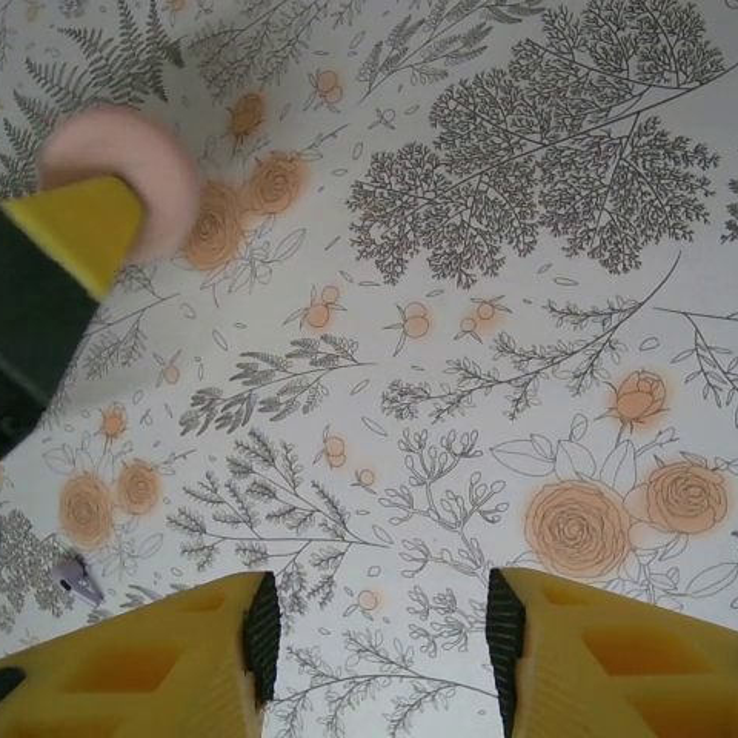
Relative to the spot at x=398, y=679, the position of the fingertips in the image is higher.
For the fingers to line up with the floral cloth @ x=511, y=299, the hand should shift 54 mm right.
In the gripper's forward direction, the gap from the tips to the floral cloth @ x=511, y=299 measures 162 mm.
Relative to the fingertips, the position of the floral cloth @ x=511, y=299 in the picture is higher.
